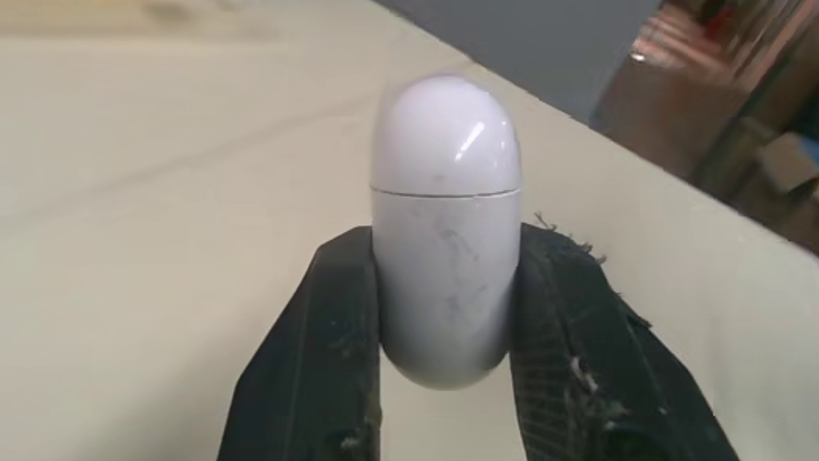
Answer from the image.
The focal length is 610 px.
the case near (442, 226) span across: 1.9 cm
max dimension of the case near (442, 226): 4.1 cm
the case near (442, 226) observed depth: 7.5 cm
